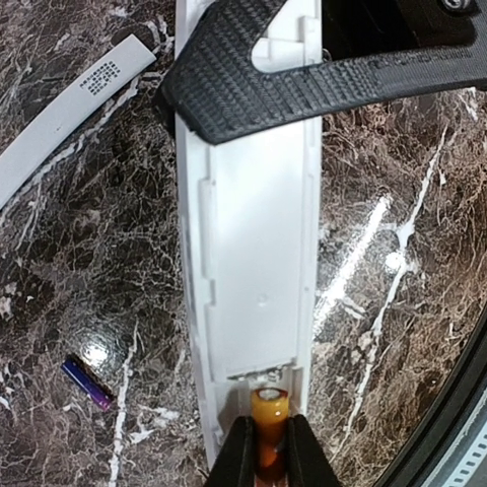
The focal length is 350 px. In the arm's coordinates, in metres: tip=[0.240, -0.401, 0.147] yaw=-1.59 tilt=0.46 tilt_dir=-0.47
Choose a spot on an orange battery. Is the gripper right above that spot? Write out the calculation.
Orange battery: pixel (270, 403)
Where the gripper would land: (271, 429)
Gap right in the image ~ -0.002 m
Gap up in the image ~ 0.014 m
Image right, in the arm's axes = (cos(yaw), sin(yaw)) = (cos(-1.59), sin(-1.59)) = (-0.019, -1.000)
Image up, in the arm's axes = (-sin(yaw), cos(yaw)) = (1.000, -0.019)
Move = gap right * image right + gap up * image up = -0.002 * (-0.019, -1.000) + 0.014 * (1.000, -0.019) = (0.014, 0.002) m
Goal = tip + move = (0.240, -0.401) + (0.014, 0.002) = (0.254, -0.399) m
Length of the move = sqrt(0.014**2 + 0.002**2) = 0.014 m
Lined up (within 0.02 m)? 0.014 < 0.02, so yes
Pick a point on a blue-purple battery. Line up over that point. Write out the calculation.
Blue-purple battery: pixel (72, 367)
Where the gripper would land: (271, 429)
Gap right in the image ~ -0.106 m
Gap up in the image ~ -0.026 m, after correcting for the viewing angle (in raw pixels, the point is above the landing spot)
Image right, in the arm's axes = (cos(yaw), sin(yaw)) = (cos(-1.59), sin(-1.59)) = (-0.019, -1.000)
Image up, in the arm's axes = (-sin(yaw), cos(yaw)) = (1.000, -0.019)
Move = gap right * image right + gap up * image up = -0.106 * (-0.019, -1.000) + (-0.026) * (1.000, -0.019) = (-0.024, 0.106) m
Goal = tip + move = (0.240, -0.401) + (-0.024, 0.106) = (0.216, -0.295) m
Length of the move = sqrt((-0.024)**2 + 0.106**2) = 0.109 m
Lined up before the move (within 0.02 m)? 0.109 >= 0.02, so no
